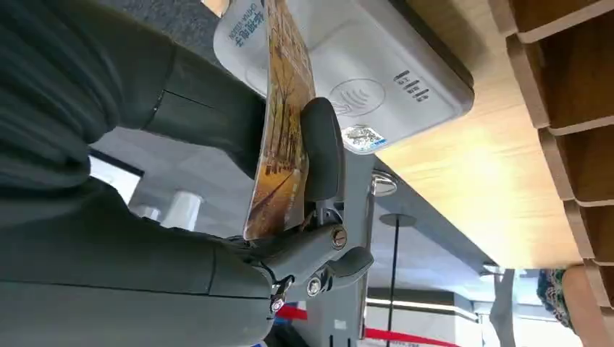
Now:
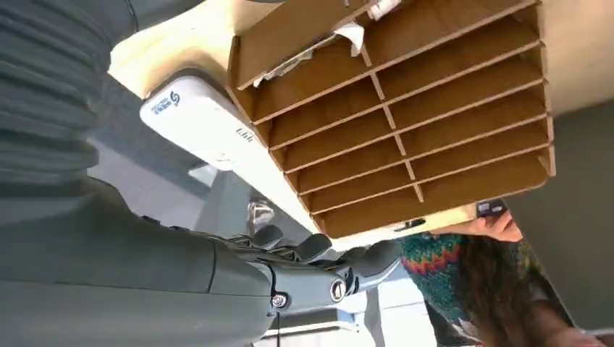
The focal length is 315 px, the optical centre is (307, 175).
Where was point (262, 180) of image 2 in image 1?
[416, 170]
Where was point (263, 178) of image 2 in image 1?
[419, 167]
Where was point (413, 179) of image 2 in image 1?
out of view
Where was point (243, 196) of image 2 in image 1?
[364, 166]
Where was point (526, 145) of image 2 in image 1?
out of view
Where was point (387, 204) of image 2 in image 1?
out of view
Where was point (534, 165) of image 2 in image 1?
out of view
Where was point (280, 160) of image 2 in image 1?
[564, 172]
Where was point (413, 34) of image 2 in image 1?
out of view
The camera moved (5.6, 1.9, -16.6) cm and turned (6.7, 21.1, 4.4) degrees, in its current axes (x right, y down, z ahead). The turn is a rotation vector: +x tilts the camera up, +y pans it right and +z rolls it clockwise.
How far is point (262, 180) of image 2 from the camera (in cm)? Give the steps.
Same point in image 1: (416, 170)
Lens distortion: small
Corrected for the turn = (416, 170) rotated by (-6.7, -21.1, -4.4) degrees = (297, 203)
Shift in x = 297 - 262 = 35 px
Pixels from centre = 297 - 307 = -10 px
Depth = (focal length * move right - pixels from centre * move ahead) / shift = (315 * 5.6 - (-10) * (-16.6)) / 35 = (1764 - 166) / 35 = 1598 / 35 = 45.7 cm
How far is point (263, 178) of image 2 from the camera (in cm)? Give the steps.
Same point in image 1: (419, 167)
Lens distortion: small
Corrected for the turn = (419, 167) rotated by (-6.7, -21.1, -4.4) degrees = (299, 200)
Shift in x = 299 - 263 = 36 px
Pixels from centre = 299 - 307 = -8 px
Depth = (focal length * move right - pixels from centre * move ahead) / shift = (315 * 5.6 - (-8) * (-16.6)) / 36 = (1764 - 132.8) / 36 = 1631.2 / 36 = 45.3 cm
